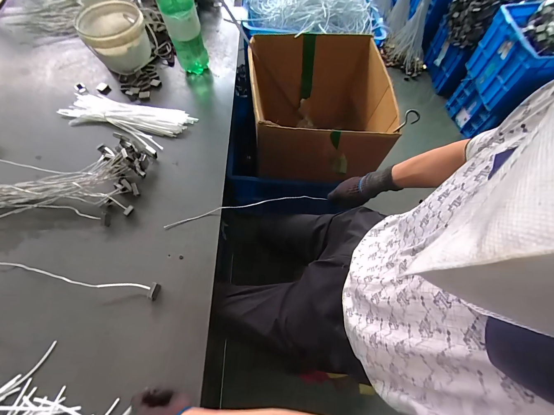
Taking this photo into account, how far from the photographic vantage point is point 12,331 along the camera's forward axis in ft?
1.925

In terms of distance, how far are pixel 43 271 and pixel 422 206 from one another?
831mm

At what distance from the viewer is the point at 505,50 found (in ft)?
4.629

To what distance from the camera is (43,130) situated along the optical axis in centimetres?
93.4

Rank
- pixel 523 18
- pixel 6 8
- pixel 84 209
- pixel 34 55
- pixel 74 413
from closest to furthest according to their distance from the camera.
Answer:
pixel 74 413 → pixel 84 209 → pixel 34 55 → pixel 6 8 → pixel 523 18

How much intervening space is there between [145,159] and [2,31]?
1159 millimetres

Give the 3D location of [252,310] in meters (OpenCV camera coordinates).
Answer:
(-0.057, 0.241, 0.615)

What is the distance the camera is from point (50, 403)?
1.712ft

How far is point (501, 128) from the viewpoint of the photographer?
0.302 meters

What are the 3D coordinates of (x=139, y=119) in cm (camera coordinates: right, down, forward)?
(-44.0, -28.4, 83.7)

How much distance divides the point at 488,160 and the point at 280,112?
1064mm

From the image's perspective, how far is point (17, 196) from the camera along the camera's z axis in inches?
28.47

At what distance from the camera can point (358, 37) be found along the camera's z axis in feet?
3.353

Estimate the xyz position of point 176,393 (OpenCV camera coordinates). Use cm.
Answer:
(-18.6, 34.6, 48.6)

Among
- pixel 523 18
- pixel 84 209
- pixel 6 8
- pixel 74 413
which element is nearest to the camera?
pixel 74 413

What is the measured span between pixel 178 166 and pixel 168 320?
431mm

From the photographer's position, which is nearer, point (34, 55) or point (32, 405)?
point (32, 405)

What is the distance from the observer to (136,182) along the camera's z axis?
0.733 meters

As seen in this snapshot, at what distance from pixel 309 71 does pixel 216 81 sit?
441 millimetres

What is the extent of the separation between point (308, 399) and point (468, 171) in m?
0.767

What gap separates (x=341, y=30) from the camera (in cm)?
120.4

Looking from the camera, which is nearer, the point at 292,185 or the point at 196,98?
the point at 196,98

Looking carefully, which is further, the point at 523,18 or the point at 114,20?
the point at 523,18
